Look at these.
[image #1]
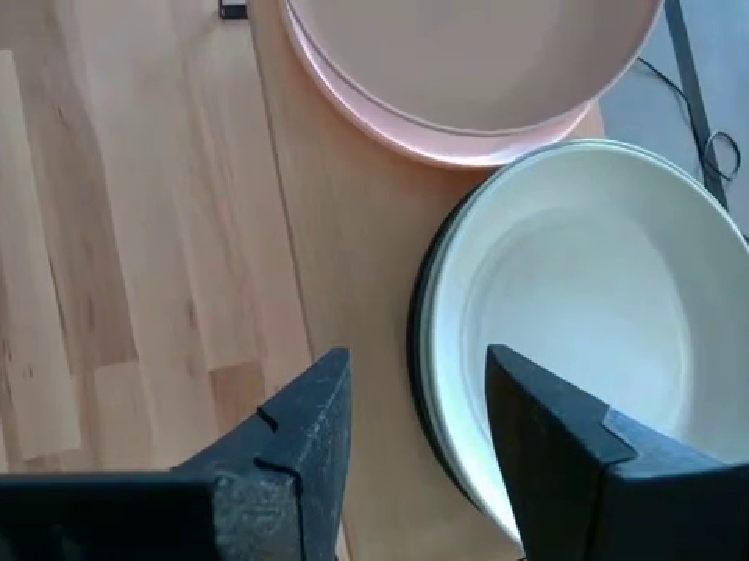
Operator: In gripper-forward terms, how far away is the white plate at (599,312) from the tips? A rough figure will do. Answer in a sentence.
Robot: Counting only the direction the gripper points, the white plate at (599,312) is ahead of the jaw tips by 5in.
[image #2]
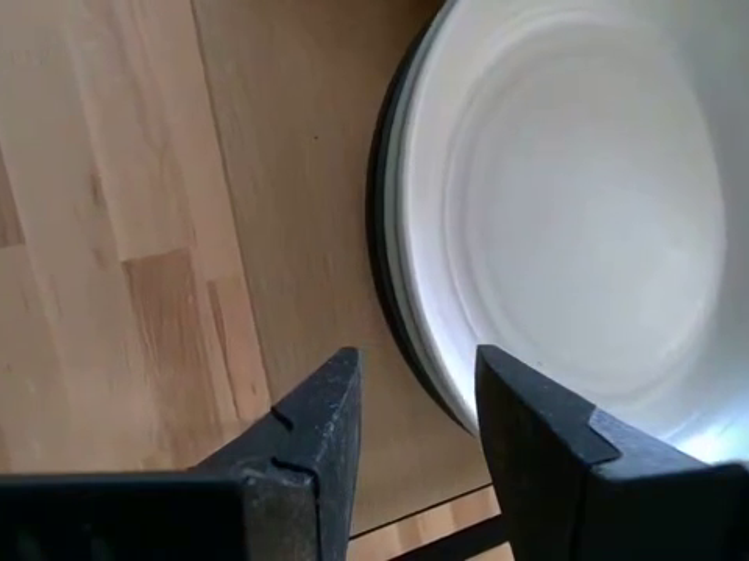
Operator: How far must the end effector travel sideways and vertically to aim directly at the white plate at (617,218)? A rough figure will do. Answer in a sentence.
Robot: The alignment correction needed for the white plate at (617,218) in the gripper's own frame is 3in right and 0in up.
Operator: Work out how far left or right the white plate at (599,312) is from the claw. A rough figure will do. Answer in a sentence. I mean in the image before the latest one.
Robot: Measured sideways from the fingers, the position of the white plate at (599,312) is 4in right.
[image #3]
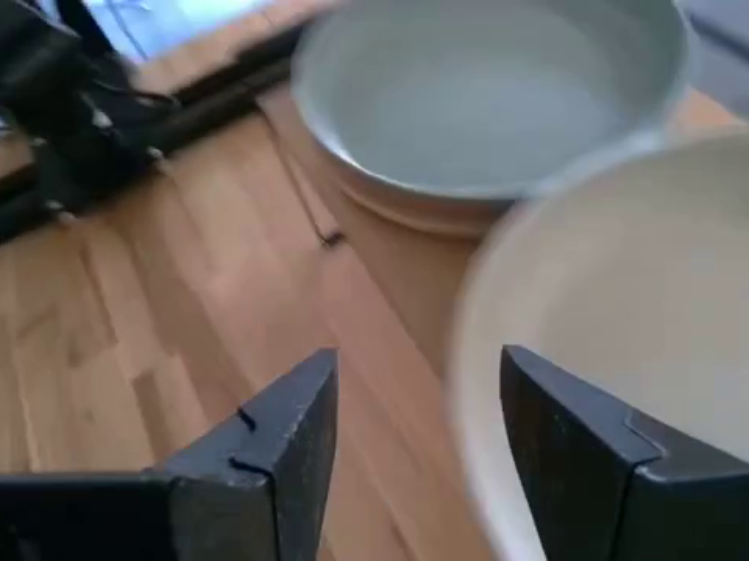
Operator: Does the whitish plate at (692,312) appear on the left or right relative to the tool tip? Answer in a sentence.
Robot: Measured against the claw, the whitish plate at (692,312) lies right.
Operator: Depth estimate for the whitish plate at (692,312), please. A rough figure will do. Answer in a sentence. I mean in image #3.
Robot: The whitish plate at (692,312) appears at a camera distance of 7in.
